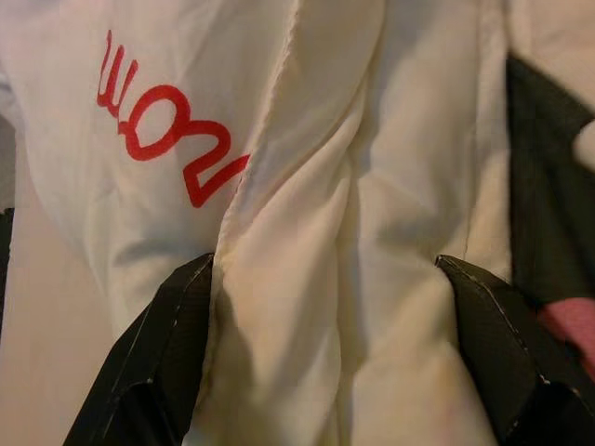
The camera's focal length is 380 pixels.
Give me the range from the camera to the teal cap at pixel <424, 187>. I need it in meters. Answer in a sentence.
I can't find the teal cap in this picture.
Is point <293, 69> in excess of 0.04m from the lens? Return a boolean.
True
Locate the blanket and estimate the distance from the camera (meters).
<324, 231>, 0.093m
